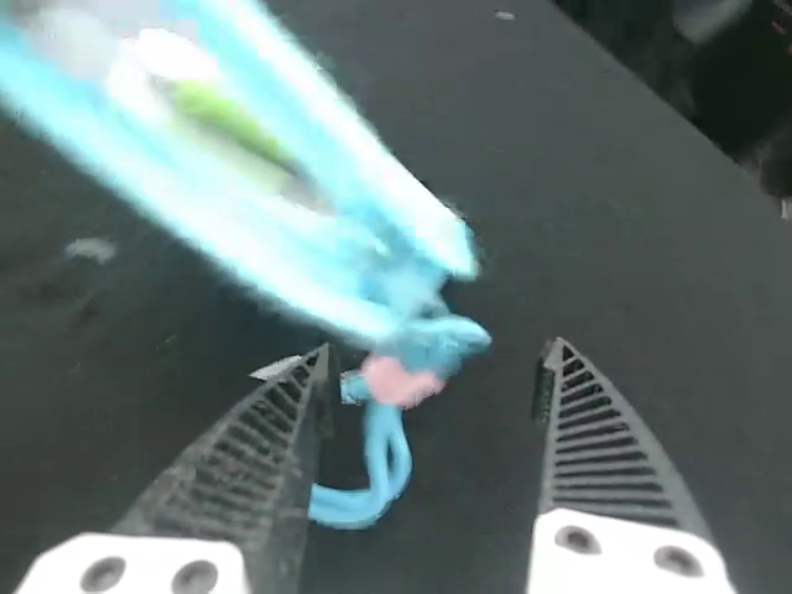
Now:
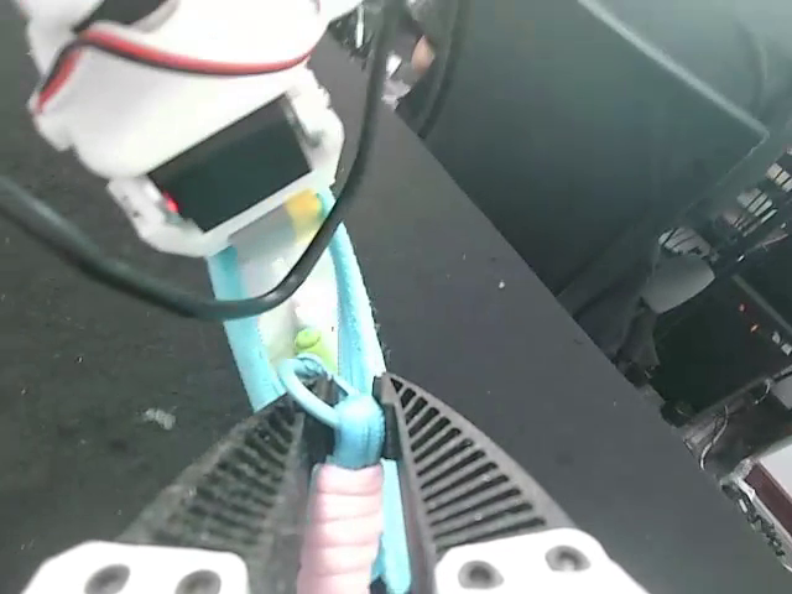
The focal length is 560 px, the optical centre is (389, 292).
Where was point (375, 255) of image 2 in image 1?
[347, 42]
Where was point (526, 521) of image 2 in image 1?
on the gripper
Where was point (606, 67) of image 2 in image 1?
out of view
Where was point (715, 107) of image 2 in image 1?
out of view
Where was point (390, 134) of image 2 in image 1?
out of view
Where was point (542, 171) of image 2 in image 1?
out of view
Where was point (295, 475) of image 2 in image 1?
on the gripper
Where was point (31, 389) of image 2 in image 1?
out of view
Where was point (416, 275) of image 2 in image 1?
[404, 60]
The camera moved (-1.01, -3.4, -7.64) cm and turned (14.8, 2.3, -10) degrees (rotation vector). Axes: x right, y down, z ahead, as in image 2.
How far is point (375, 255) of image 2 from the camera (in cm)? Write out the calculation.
Same point in image 1: (347, 42)
Lens distortion: small
Corrected for the turn = (347, 42) rotated by (-14.8, -2.3, 10) degrees = (357, 195)
Shift in y = 195 - 255 = -60 px
Pixels from centre = 195 - 292 = -97 px
Depth = (focal length * move down - pixels from centre * move ahead) / shift = (560 * (-3.4) - (-97) * (-7.64)) / (-60) = (-1904 - 741.08) / (-60) = -2645.08 / (-60) = 44.1 cm
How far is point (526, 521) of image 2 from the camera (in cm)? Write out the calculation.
Same point in image 1: it moves with the camera, so can't triangulate
Depth: about 8.6 cm
